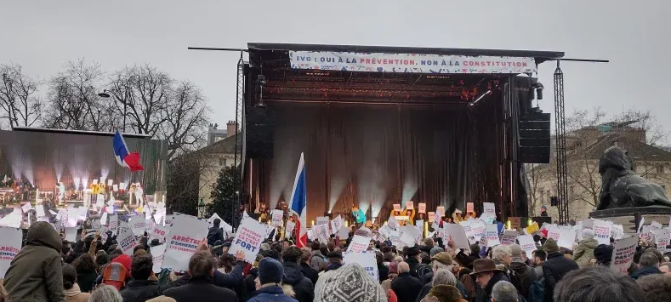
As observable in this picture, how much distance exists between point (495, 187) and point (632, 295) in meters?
26.8

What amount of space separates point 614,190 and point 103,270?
18637mm

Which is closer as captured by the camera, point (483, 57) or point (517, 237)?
point (517, 237)

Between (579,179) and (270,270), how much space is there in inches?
2061

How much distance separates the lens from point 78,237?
14755 millimetres

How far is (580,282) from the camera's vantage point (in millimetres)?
2139

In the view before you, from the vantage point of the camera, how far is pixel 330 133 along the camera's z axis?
31969 mm

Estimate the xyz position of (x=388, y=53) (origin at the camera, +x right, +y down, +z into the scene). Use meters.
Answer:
(1.80, -3.34, 23.25)

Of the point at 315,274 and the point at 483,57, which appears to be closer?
the point at 315,274

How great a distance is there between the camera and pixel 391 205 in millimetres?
32268

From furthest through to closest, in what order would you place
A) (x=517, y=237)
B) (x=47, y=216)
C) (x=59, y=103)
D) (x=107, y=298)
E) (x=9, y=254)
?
(x=59, y=103) → (x=47, y=216) → (x=517, y=237) → (x=9, y=254) → (x=107, y=298)

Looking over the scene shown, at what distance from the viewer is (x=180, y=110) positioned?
45.0m

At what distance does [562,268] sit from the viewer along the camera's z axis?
22.8 feet

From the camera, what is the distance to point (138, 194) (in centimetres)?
2969

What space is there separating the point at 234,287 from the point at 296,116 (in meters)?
25.5

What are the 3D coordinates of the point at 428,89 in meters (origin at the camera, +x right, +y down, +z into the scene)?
(4.03, -2.66, 29.65)

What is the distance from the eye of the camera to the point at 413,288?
6708mm

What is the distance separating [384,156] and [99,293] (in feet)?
94.2

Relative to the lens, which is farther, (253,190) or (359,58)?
(253,190)

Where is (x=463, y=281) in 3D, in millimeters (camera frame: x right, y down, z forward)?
(1299, 1316, 6930)

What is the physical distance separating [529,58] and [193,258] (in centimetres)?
2050

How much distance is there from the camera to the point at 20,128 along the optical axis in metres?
29.4

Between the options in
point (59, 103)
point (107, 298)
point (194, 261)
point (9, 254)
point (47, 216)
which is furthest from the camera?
point (59, 103)
